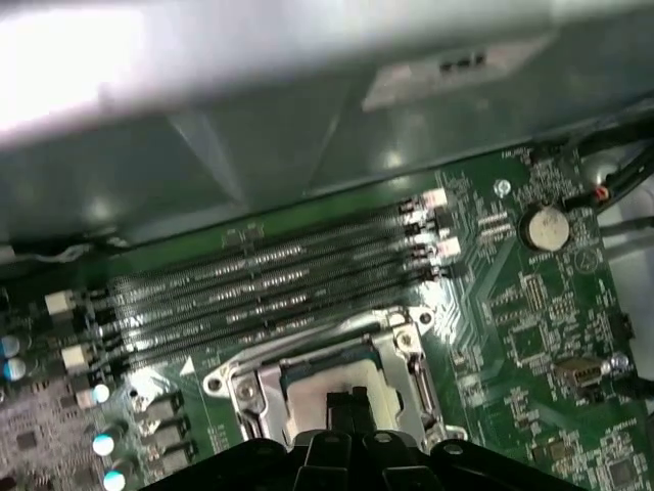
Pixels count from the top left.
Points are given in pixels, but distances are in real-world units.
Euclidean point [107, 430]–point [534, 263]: 196 mm
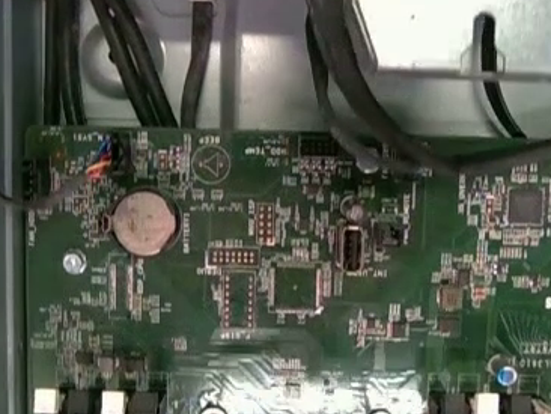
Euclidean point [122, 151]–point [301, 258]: 67 mm
